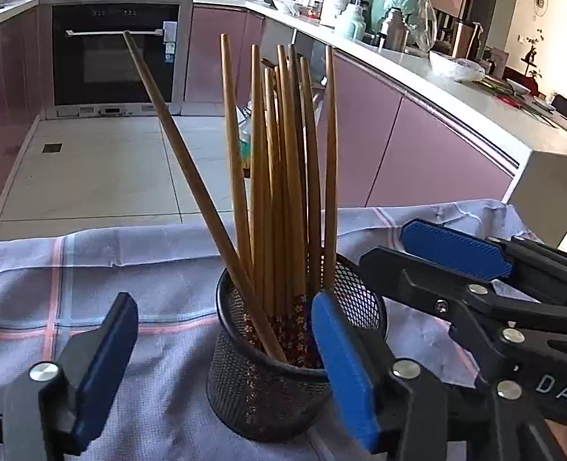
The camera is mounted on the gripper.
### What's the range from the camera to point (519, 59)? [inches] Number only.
143.0

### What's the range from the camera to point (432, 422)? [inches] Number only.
2.6

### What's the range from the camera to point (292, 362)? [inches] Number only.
8.0

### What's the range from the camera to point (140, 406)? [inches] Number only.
8.1

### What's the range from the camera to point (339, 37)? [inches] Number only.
45.8

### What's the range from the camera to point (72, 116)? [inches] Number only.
77.5

